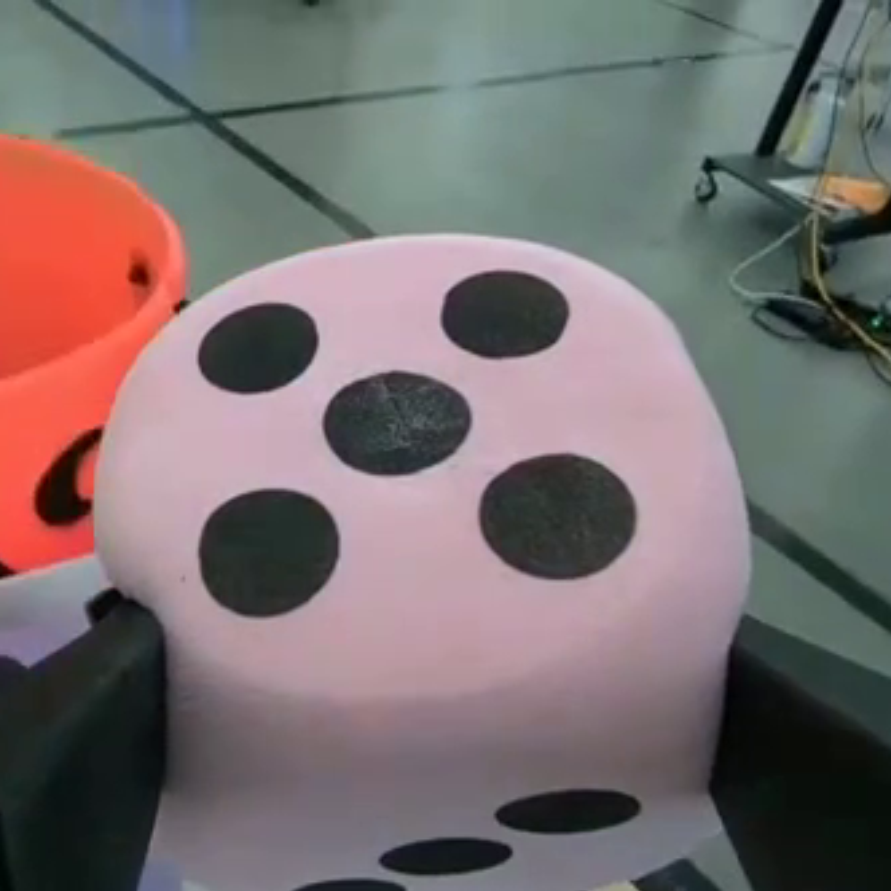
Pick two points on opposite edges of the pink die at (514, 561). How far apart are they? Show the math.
Real size: about 6.6 cm
Opposite edges: (147, 604), (747, 535)
Size in the image = sqrt((747 - 147)^2 + (604 - 535)^2) = 604 px
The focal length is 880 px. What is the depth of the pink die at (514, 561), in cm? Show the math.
Depth = focal length * real size / size in the image = 880 * 6.6 / 604 = 9.6 cm
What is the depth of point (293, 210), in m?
2.398
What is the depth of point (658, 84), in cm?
370.6
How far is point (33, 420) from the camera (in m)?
0.215
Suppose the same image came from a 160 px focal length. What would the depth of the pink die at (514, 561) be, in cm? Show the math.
Depth = focal length * real size / size in the image = 160 * 6.6 / 604 = 1.7 cm
